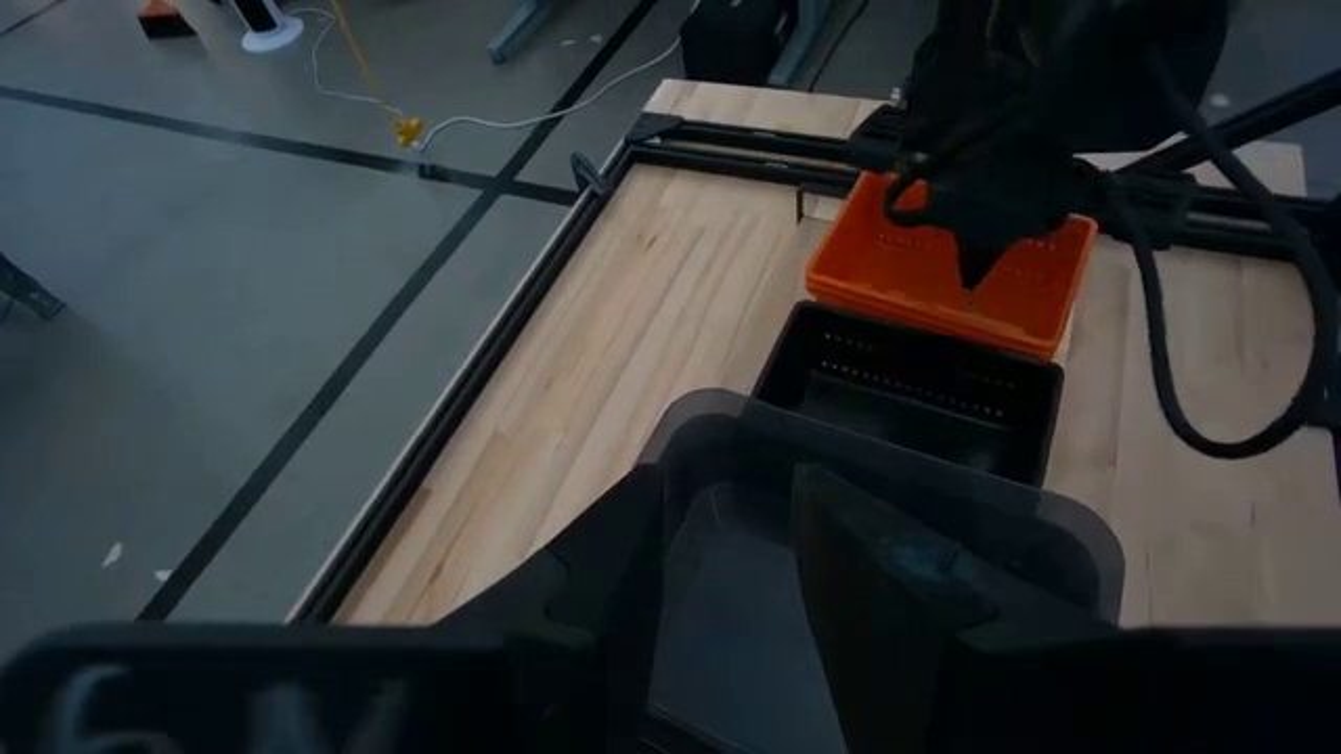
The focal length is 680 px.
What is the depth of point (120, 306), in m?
2.13
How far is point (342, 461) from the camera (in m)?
1.69
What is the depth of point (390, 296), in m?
2.01
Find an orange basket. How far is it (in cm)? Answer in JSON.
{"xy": [883, 271], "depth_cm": 49.2}
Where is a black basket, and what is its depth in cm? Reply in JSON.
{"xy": [918, 388], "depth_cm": 42.9}
